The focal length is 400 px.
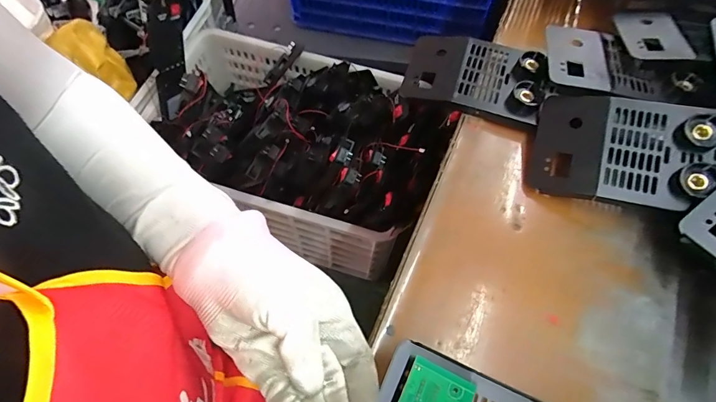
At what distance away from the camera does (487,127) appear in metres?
0.396

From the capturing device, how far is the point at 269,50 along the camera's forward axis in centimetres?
102.3

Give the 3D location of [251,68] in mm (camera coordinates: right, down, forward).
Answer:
(-301, -376, 1122)

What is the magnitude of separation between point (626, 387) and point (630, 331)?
4.2 cm

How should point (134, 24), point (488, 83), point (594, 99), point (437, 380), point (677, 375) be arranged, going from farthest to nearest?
point (134, 24), point (488, 83), point (594, 99), point (677, 375), point (437, 380)

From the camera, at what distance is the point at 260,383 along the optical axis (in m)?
0.238

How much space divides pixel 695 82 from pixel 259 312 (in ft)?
1.391

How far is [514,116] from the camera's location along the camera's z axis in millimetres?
383

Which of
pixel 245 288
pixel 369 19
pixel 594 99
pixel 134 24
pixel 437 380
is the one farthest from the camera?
pixel 369 19

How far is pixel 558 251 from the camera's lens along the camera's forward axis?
0.333m

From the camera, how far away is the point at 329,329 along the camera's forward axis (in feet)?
0.813

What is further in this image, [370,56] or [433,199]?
[370,56]

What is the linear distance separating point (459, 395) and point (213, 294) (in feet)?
0.540

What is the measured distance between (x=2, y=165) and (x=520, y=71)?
415 millimetres

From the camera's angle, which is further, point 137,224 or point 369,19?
point 369,19

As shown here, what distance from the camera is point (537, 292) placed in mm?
319

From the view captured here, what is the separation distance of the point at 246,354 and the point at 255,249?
0.065 meters

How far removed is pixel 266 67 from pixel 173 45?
0.835 ft

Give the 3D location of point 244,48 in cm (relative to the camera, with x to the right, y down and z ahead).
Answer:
(-30.3, -40.8, 105.8)

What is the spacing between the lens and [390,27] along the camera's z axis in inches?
47.89

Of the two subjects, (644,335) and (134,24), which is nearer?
(644,335)

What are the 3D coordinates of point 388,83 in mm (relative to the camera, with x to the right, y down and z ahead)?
(77, -293, 986)

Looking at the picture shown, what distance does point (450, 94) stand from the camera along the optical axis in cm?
38.4
